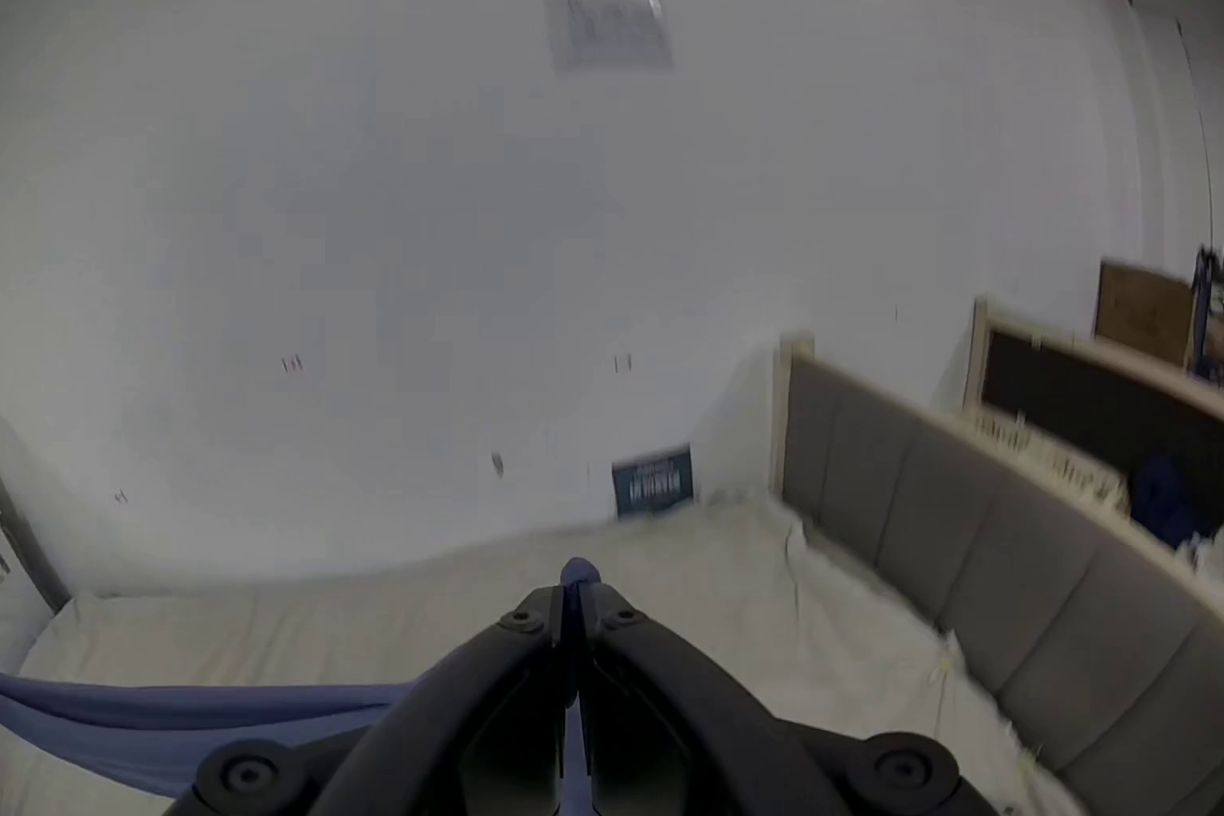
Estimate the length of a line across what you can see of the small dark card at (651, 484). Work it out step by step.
True size ≈ 17.6 cm
Edges: (614, 494), (692, 473)
Size in the image = √((692 - 614)² + (494 - 473)²) = 81 px
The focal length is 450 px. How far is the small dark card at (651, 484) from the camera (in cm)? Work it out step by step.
Depth = focal length × true size / size in the image = 450 × 17.6 / 81 = 97.8 cm
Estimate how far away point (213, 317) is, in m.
0.639
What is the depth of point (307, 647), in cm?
61.9
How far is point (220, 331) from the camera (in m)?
0.650
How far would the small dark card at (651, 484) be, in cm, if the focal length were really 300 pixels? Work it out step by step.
Depth = focal length × true size / size in the image = 300 × 17.6 / 81 = 65.2 cm
